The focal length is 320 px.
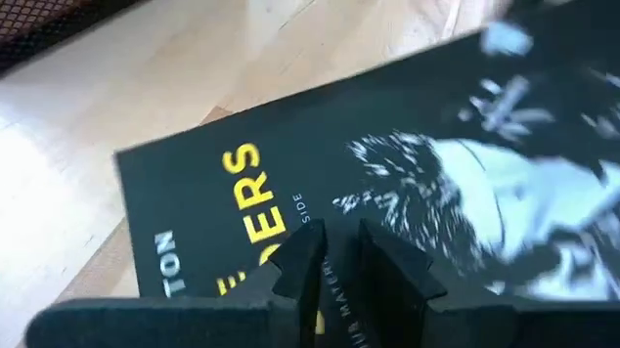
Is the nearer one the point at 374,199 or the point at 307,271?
the point at 307,271

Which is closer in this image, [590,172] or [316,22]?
[590,172]

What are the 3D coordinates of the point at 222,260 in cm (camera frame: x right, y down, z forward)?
(-3.2, 3.1, 11.5)

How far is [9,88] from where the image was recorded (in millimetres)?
139

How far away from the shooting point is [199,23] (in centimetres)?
17.8

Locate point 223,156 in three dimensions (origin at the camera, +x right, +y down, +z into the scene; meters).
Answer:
(-0.036, -0.007, 0.133)

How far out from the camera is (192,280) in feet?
0.362

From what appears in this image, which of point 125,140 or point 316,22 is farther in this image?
point 316,22

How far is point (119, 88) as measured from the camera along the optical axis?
0.484 feet

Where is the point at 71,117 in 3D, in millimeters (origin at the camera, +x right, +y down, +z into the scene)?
(-103, -24, 136)

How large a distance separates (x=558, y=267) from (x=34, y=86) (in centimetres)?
23.4

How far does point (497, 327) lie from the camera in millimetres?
38

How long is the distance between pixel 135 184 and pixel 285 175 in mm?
58

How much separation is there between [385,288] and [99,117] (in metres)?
0.137

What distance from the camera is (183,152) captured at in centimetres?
13.2

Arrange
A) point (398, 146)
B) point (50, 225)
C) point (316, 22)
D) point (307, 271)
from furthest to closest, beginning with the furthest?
point (316, 22) > point (398, 146) > point (50, 225) > point (307, 271)

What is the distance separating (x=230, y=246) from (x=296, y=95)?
0.082 meters

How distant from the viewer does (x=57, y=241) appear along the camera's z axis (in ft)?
0.362

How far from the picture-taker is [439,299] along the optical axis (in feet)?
0.186

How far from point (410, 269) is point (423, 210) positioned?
0.067m

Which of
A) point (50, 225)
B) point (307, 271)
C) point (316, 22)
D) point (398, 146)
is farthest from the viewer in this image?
point (316, 22)

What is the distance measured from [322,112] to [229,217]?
66 millimetres

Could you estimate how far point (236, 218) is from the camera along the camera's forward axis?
0.407 feet
